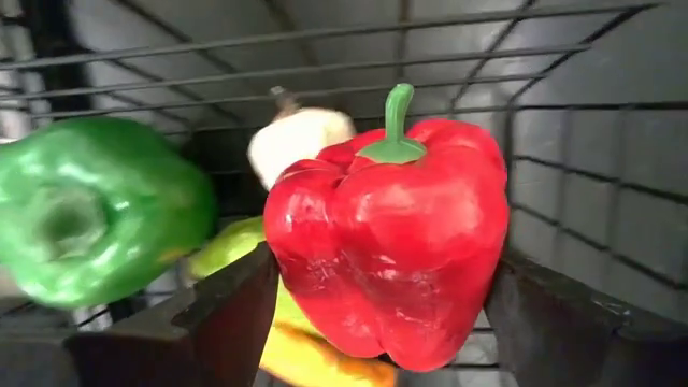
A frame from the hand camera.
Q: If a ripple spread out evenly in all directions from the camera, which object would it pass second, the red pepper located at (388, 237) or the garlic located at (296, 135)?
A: the garlic
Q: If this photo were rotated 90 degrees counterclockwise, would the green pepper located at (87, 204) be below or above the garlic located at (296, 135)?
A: below
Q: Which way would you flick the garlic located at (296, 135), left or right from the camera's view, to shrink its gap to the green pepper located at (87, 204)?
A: left
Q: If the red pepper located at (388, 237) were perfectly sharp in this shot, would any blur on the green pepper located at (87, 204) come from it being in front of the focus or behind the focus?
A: behind the focus
